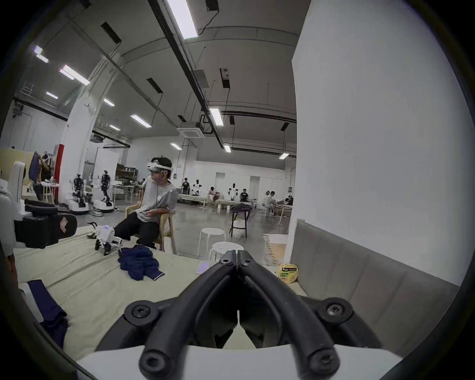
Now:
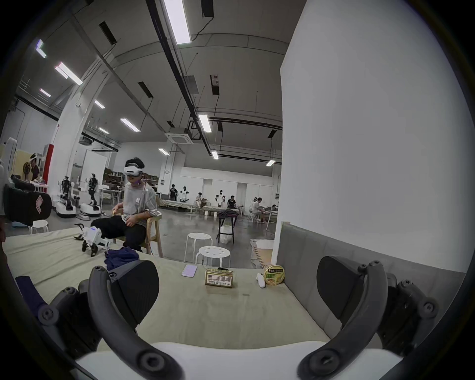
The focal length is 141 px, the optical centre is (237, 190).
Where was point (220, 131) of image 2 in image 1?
[232, 125]
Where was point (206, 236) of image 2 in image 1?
[220, 231]
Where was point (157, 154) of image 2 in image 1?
[169, 149]
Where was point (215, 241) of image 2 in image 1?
[228, 235]
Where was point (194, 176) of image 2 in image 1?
[206, 170]
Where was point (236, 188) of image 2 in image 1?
[249, 181]
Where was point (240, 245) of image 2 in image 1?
[253, 240]
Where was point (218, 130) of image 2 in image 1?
[230, 123]
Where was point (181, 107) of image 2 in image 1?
[192, 101]
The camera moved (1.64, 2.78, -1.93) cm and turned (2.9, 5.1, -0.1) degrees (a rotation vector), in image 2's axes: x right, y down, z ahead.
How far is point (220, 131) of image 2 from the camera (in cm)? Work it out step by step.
In image 1: (232, 125)
Lens distortion: too large to triangulate
Depth: about 834.2 cm
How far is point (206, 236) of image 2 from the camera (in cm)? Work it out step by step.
In image 1: (220, 231)
Lens distortion: small
Corrected for the turn = (220, 231) rotated by (-2.9, -5.1, 0.1) degrees = (207, 240)
Parallax in y = 240 - 236 = 4 px, too small to triangulate
Depth: about 177.4 cm
